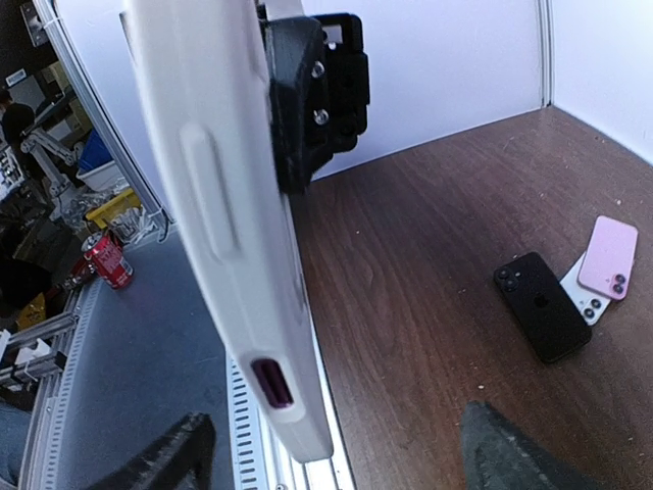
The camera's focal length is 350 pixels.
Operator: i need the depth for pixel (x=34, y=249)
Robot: 284.0 cm
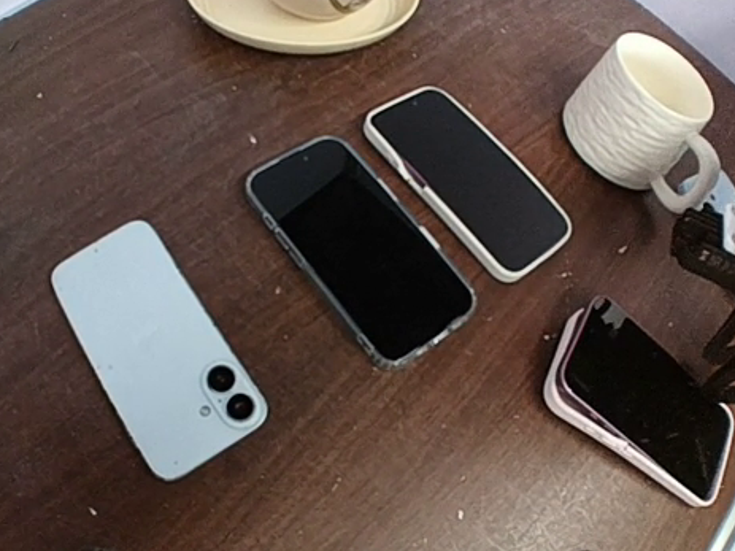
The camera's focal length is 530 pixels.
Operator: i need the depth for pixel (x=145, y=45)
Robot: 37.8 cm
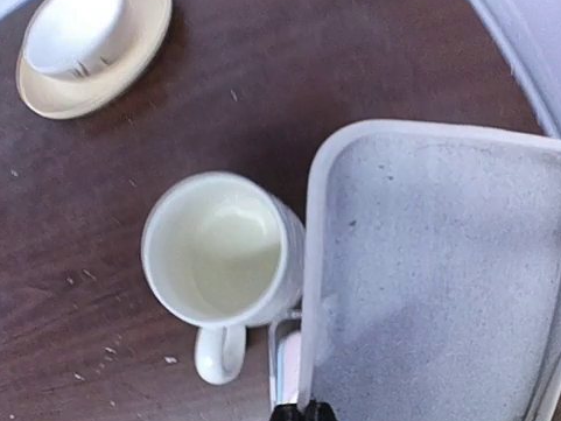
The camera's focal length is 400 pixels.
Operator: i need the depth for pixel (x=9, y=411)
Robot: 31.9 cm
